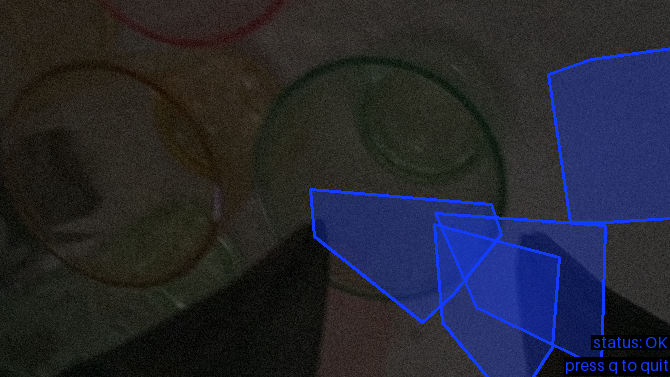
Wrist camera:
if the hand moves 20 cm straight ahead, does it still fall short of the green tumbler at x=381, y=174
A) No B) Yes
A) No
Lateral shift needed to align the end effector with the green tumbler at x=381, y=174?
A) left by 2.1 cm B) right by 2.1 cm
A) left by 2.1 cm
